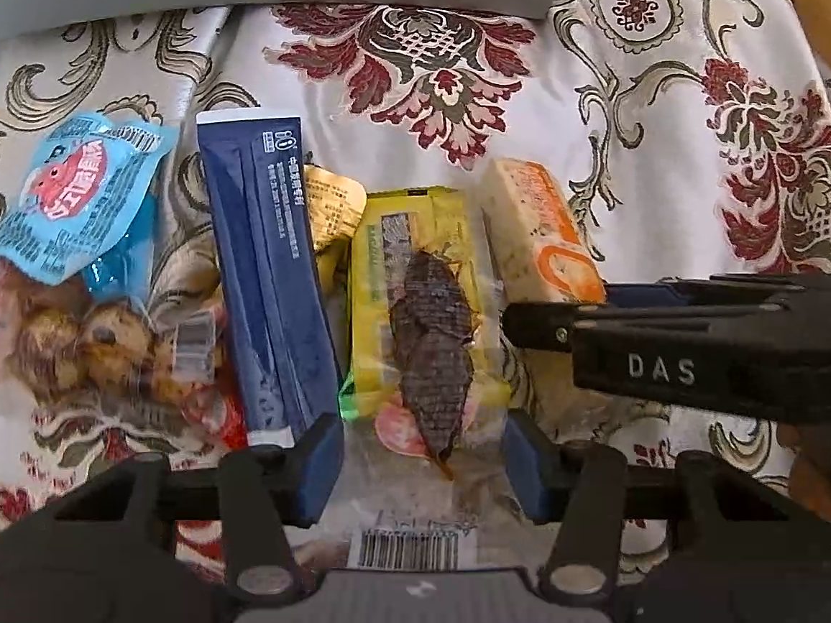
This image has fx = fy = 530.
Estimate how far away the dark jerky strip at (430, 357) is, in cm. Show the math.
Physical span ≈ 2.4 cm
Edge pixels: (396, 360), (470, 355)
Apparent span = sqrt((470 - 396)^2 + (360 - 355)^2) = 74 px
Distance from the camera = focal length * physical span / apparent span = 530 * 2.4 / 74 = 17.2 cm
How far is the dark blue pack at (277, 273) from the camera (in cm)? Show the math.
Physical span ≈ 3.4 cm
Edge pixels: (222, 282), (316, 268)
Apparent span = sqrt((316 - 222)^2 + (282 - 268)^2) = 95 px
Distance from the camera = focal length * physical span / apparent span = 530 * 3.4 / 95 = 19.0 cm
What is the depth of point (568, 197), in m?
0.288
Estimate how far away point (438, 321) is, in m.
0.174
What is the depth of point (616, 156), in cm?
30.2
